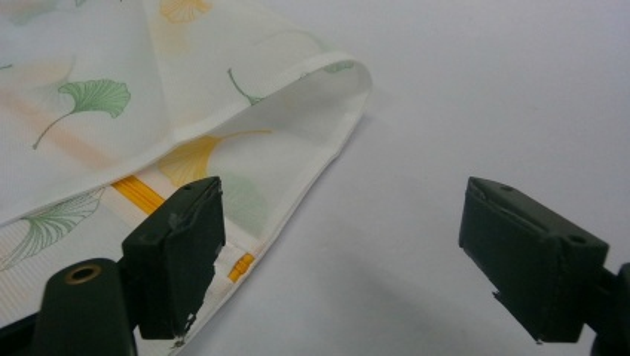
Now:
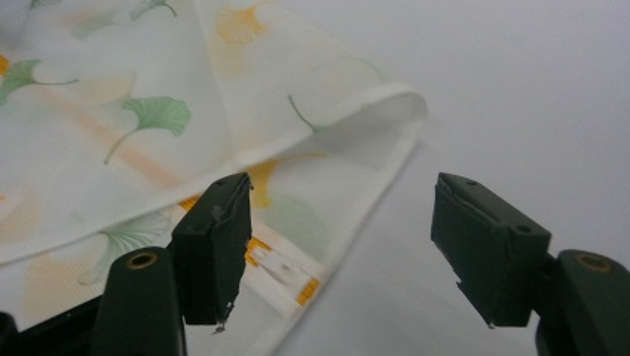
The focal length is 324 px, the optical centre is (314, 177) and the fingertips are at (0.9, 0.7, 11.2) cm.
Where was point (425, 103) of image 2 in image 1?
[369, 73]
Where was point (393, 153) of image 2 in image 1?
[337, 126]
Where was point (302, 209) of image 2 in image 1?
[241, 185]
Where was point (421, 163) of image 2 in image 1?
[367, 136]
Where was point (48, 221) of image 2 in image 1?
out of view
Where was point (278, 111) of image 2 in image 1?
[217, 86]
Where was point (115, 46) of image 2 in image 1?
[55, 31]
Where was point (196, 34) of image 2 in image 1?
[141, 17]
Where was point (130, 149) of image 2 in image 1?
[62, 131]
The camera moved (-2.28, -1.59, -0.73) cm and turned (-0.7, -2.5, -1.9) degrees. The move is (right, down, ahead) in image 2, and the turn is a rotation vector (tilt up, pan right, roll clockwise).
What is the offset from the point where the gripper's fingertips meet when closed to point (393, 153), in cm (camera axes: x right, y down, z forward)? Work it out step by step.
In image 1: (337, 126)
Lens distortion: small
With the camera's turn undone = (337, 126) rotated by (0.7, 2.5, 1.9) degrees = (353, 123)
Disparity in x = 353 - 393 = -40 px
Pixels from centre = 353 - 314 = 39 px
Depth = (focal length · move right - pixels from centre · move ahead) / disparity = (324 · (-2.28) - 39 · (-0.73)) / (-40) = (-738.72 - (-28.47)) / (-40) = -710.25 / (-40) = 17.8 cm
Right of the camera = (x - centre x) · depth / focal length = (393 - 314) · 17.8 / 324 = 4.3 cm
Down from the camera = (y - centre y) · depth / focal length = (153 - 177) · 17.8 / 324 = -1.3 cm
From the fingertips = (right, down, depth) - fingertips = (4.3, -1.3, 17.8) - (0.9, 0.7, 11.2) = (3.4, -2.0, 6.6) cm
Between the fingers? no
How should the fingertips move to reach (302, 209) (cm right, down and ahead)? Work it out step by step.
In image 1: (241, 185)
Lens distortion: small
With the camera's turn undone = (241, 185) rotated by (0.7, 2.5, 1.9) degrees = (256, 179)
Disparity in x = 256 - 302 = -46 px
Pixels from centre = 256 - 314 = -58 px
Depth = (focal length · move right - pixels from centre · move ahead) / disparity = (324 · (-2.28) - (-58) · (-0.73)) / (-46) = (-738.72 - 42.34) / (-46) = -781.06 / (-46) = 17.0 cm
Right of the camera = (x - centre x) · depth / focal length = (302 - 314) · 17.0 / 324 = -0.6 cm
Down from the camera = (y - centre y) · depth / focal length = (209 - 177) · 17.0 / 324 = 1.7 cm
From the fingertips = (right, down, depth) - fingertips = (-0.6, 1.7, 17.0) - (0.9, 0.7, 11.2) = (-1.5, 1.0, 5.8) cm
Between the fingers? no
